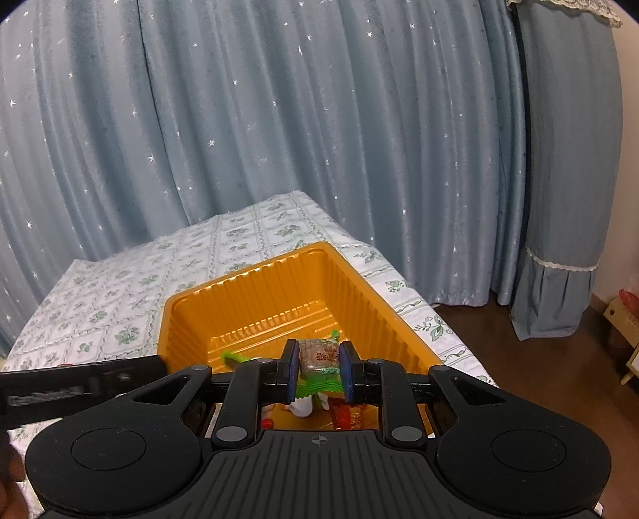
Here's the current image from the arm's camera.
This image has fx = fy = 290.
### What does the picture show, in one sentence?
It shows a black gripper at an orange basket with a few packaged items in it, on a patterned cloth in front of blue-grey curtains.

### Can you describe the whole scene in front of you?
A black gripper is reaching over an orange plastic basket that holds a few items, including a brown snack in a clear and green wrapper. The basket sits on a surface covered with a white cloth with a green leafy pattern. Behind it hang blue-grey curtains dotted with small stars, and a brown floor is visible on the right.

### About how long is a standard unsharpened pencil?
A standard unsharpened pencil is about 19 centimetres long.

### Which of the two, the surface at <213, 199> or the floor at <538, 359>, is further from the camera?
The floor at <538, 359>

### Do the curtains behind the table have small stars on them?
Yes, they do.

